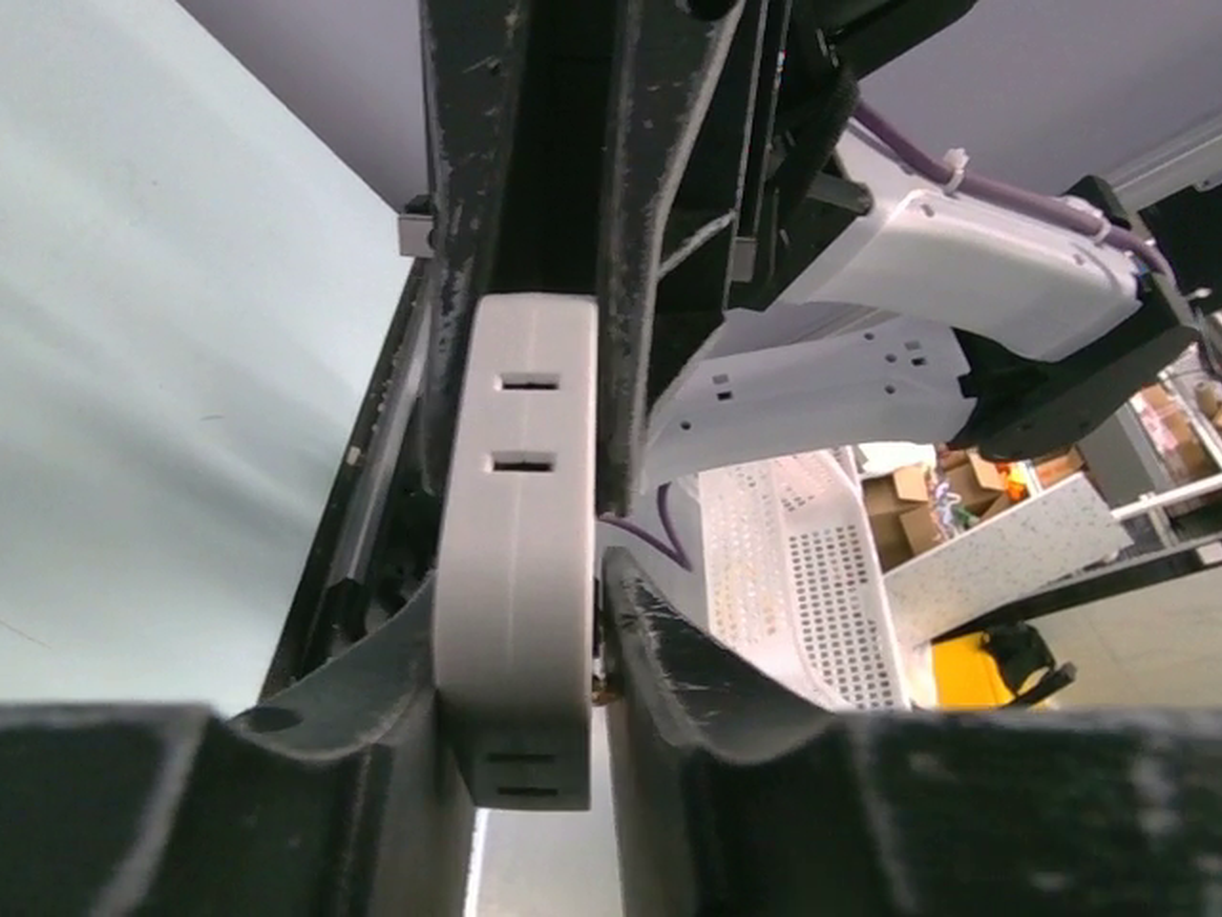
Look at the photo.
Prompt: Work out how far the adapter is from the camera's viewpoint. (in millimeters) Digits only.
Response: 98

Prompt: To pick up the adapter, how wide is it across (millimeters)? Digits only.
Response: 17

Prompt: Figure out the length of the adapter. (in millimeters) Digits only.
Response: 66

